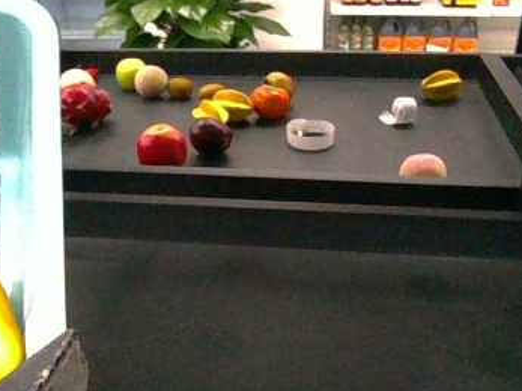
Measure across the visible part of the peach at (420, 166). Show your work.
Actual size ≈ 7.6 cm
Endpoints: (400, 166), (446, 166)
Apparent size = 446 − 400 = 46 px
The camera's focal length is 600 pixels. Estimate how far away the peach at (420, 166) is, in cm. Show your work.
Depth = focal length × actual size / apparent size = 600 × 7.6 / 46 = 99.1 cm
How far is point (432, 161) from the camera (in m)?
1.03
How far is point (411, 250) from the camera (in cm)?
88.2
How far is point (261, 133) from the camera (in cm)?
127.2
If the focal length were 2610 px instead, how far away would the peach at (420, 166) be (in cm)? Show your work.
Depth = focal length × actual size / apparent size = 2610 × 7.6 / 46 = 431.2 cm
